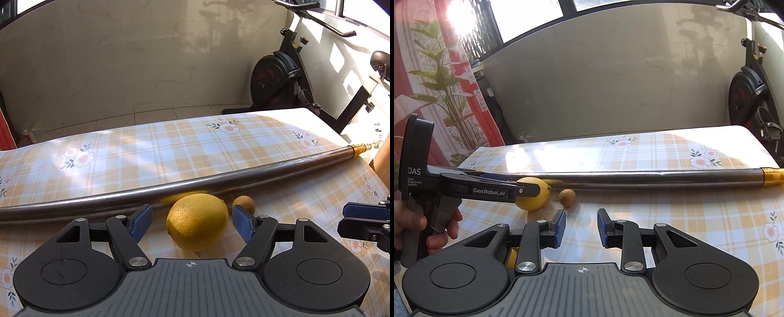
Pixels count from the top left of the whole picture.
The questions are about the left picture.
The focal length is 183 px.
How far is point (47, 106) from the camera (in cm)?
98.8
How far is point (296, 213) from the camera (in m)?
0.211
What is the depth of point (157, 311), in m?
0.037
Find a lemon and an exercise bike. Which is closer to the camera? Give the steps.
Lemon: pixel (197, 221), depth ≈ 14.9 cm
Exercise bike: pixel (280, 81), depth ≈ 92.5 cm
Comparison: 14.9 < 92.5
Closer to the camera: lemon
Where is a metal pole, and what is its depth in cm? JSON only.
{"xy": [102, 200], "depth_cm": 18.1}
